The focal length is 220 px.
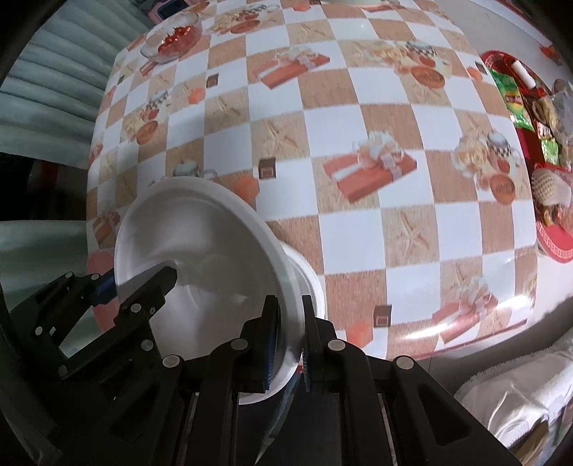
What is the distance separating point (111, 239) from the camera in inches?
11.12

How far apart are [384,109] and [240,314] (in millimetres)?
240

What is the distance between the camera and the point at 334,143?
0.662 feet

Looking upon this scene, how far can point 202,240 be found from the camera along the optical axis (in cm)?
13.9

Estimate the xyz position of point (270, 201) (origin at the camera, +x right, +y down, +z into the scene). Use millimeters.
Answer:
(-18, -42, 218)

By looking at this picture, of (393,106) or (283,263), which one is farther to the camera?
(393,106)

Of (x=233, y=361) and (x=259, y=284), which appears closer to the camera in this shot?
(x=233, y=361)

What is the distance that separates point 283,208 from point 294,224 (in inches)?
0.77

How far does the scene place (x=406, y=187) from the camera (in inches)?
7.51

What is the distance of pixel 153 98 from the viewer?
253mm

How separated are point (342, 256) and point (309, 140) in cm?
12.1

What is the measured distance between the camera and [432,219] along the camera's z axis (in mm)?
187

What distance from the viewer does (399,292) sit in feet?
0.65

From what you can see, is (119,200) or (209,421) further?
(119,200)

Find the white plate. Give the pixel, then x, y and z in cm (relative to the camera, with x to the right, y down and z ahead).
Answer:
[201, 258], at (-5.9, 1.0, 14.3)

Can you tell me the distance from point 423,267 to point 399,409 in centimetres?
17.7

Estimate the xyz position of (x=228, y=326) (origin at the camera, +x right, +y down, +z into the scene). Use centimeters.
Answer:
(-4.2, 5.8, 14.3)

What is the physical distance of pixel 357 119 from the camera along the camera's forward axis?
0.640ft
